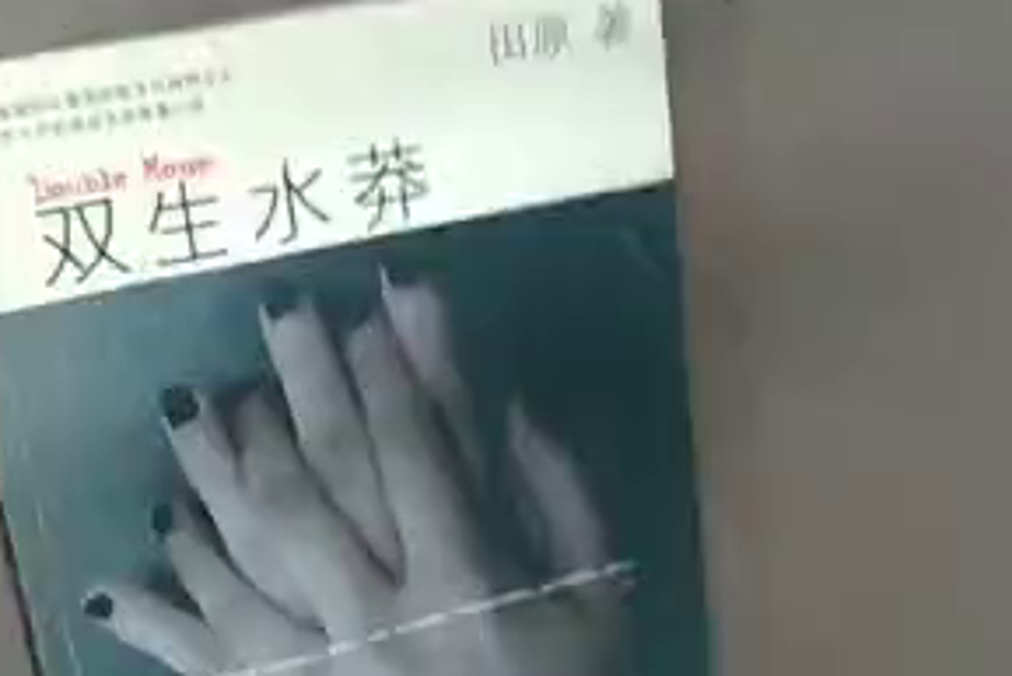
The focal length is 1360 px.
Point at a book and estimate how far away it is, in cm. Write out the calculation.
Location: (313, 288)
Edge pixels: (5, 526), (684, 356)
Apparent span = √((684 - 5)² + (526 - 356)²) = 700 px
Real span ≈ 16.3 cm
Distance = focal length × real span / apparent span = 1360 × 16.3 / 700 = 31.7 cm
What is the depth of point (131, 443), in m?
0.296
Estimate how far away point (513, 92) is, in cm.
30.3
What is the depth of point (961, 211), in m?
0.345
